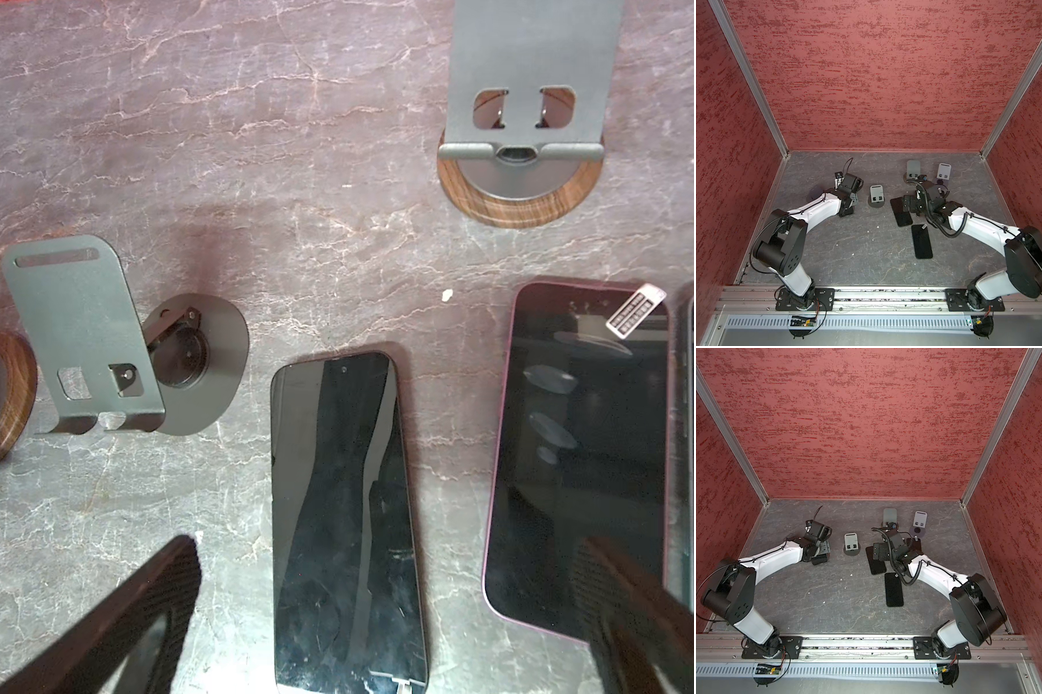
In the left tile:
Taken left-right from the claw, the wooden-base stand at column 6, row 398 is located 23.7cm left.
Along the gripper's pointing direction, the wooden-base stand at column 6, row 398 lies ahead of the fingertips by 14.8cm.
